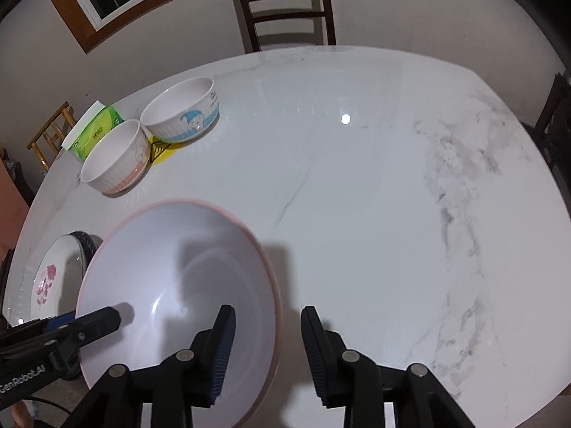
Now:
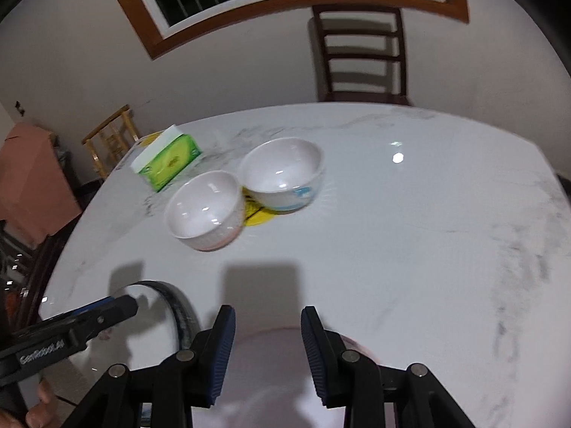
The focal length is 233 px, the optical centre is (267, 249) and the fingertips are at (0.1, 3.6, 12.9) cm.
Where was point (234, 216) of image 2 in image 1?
[133, 151]
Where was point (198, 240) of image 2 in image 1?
[103, 180]
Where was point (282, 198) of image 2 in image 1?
[173, 126]
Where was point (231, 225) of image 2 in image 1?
[132, 161]
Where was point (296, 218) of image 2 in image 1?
[195, 146]
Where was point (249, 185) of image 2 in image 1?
[146, 123]
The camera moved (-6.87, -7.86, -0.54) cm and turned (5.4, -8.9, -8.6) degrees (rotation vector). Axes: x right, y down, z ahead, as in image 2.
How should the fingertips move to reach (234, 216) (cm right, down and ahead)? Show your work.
Match in image 1: (133, 151)
Lens distortion: too large to triangulate
Depth ≈ 26.9 cm
Right of the camera = (x - centre x) × depth / focal length = (234 - 267) × 26.9 / 233 = -3.8 cm
Down from the camera = (y - centre y) × depth / focal length = (216 - 249) × 26.9 / 233 = -3.8 cm
Offset = (right, down, depth) - fingertips = (-3.8, -3.8, 26.9) - (0.1, 3.6, 12.9) = (-3.9, -7.4, 14.0) cm
Between the fingers? no
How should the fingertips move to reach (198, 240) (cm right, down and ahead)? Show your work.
Match in image 1: (103, 180)
Lens distortion: too large to triangulate
Depth ≈ 26.6 cm
Right of the camera ≈ -8.1 cm
Down from the camera ≈ -1.0 cm
Offset = (right, down, depth) - fingertips = (-8.1, -1.0, 26.6) - (0.1, 3.6, 12.9) = (-8.2, -4.6, 13.7) cm
Between the fingers? no
